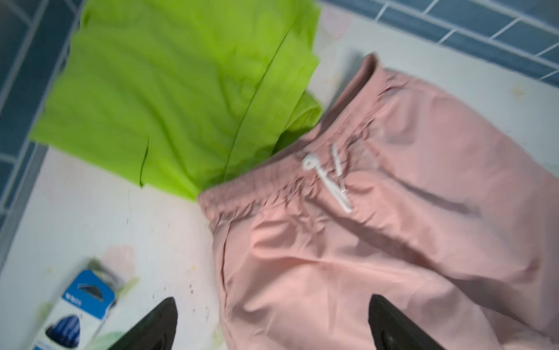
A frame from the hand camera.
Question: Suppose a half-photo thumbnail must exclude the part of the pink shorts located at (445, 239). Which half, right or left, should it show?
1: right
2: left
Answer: 2

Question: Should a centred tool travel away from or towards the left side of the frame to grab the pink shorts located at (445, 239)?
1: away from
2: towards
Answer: 1

